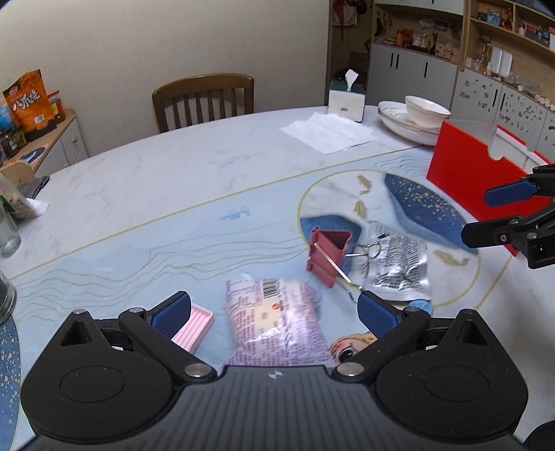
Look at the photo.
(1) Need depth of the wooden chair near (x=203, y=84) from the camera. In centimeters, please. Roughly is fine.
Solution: 97
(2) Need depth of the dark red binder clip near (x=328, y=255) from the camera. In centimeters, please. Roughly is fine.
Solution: 21
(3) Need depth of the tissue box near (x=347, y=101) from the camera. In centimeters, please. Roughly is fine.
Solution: 53
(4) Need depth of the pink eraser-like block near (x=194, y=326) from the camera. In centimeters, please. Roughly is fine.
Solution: 19
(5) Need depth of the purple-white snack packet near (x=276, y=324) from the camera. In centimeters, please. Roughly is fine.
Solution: 15
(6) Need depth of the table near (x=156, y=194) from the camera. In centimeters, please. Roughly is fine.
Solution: 34
